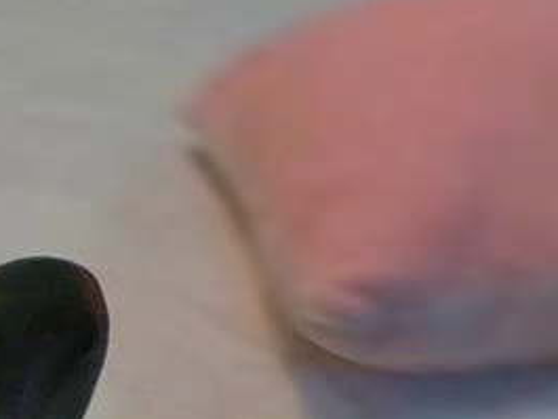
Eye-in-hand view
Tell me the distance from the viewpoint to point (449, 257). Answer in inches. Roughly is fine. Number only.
12

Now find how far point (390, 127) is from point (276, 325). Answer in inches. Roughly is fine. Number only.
5

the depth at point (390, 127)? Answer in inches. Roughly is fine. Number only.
13

